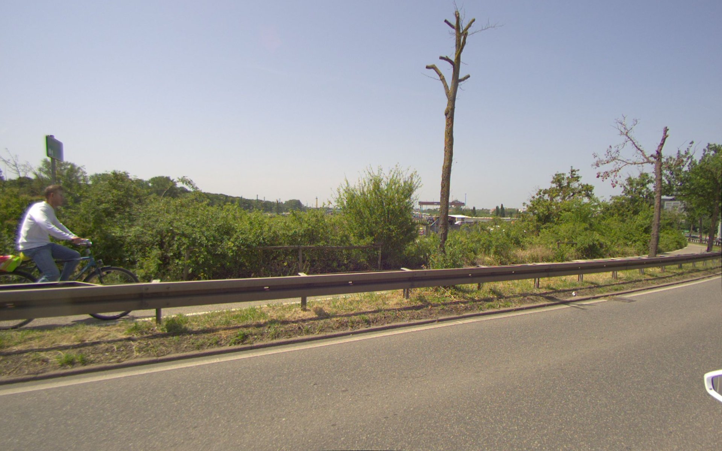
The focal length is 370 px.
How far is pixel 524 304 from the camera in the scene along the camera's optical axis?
744 cm

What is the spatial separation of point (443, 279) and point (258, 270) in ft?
13.6

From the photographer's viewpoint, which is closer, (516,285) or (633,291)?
(516,285)

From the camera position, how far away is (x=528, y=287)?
867 centimetres

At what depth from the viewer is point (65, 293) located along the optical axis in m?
3.97

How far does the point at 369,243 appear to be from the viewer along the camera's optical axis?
10175 millimetres

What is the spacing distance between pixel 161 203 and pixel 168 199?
0.94ft

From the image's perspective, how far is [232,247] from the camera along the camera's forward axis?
7.77 meters

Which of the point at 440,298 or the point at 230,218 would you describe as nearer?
the point at 440,298

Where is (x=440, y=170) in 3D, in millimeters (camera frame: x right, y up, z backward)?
(1577, 1139, -7650)

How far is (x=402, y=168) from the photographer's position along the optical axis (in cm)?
1073

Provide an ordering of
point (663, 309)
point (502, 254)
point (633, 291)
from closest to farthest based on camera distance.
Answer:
1. point (663, 309)
2. point (633, 291)
3. point (502, 254)

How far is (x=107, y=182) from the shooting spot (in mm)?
7927

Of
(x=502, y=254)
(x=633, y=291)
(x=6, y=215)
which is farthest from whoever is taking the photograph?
(x=502, y=254)

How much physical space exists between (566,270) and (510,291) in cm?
221

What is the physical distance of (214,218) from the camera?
8126 millimetres

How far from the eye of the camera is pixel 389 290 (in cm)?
745

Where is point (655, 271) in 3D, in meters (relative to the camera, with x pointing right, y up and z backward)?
(9.92, -1.43, -12.60)

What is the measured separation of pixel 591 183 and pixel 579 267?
81.2 ft

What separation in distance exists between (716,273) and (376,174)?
1390 centimetres

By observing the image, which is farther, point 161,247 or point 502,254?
point 502,254

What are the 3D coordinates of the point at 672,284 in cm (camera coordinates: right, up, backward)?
(904, -159, -1086)

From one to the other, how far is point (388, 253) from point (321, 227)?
2.31 metres
